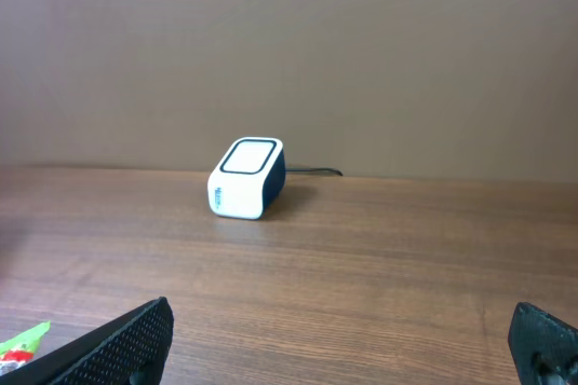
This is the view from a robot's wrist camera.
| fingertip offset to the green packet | Left 10 inches, down 6 inches, forward 5 inches |
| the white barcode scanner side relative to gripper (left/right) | Left |
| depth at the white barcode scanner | 20 inches |
